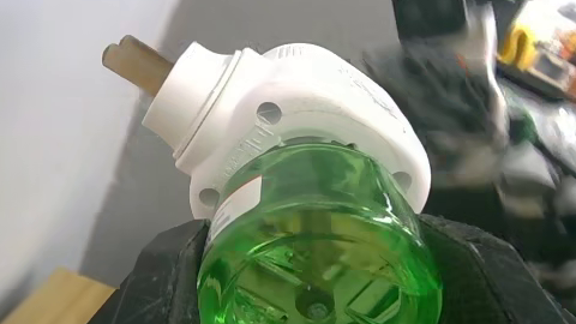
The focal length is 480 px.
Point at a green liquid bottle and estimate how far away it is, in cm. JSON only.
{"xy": [319, 288], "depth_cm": 8.5}
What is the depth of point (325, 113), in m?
0.104
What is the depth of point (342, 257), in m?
0.082
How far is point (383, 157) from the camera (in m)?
0.108
